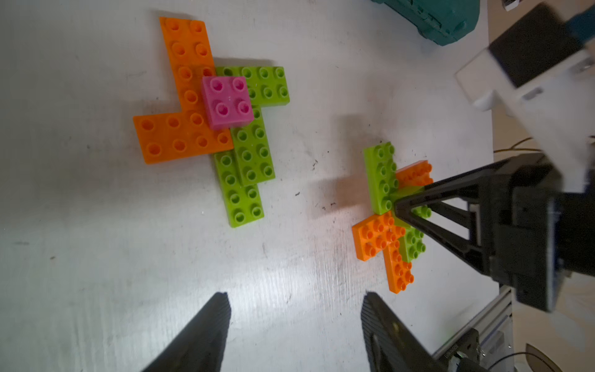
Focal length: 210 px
Say how much deeper the spot at pixel (138, 35) sits than the spot at pixel (199, 334). -> by 0.091 meters
From the camera, how far is the spot at pixel (249, 37)? -> Roughly 0.200 meters.
Check whether the spot at pixel (198, 31) lies at a greater depth than the spot at pixel (528, 62). Write 1 for yes and 0 for no. -> 1
the depth at the spot at pixel (92, 253)? -> About 0.146 meters from the camera.
Along the viewing direction, how far away is the spot at pixel (210, 123)? -> Depth: 0.156 meters.
The spot at pixel (210, 123) to the spot at pixel (92, 253), how far? -> Around 0.119 meters.
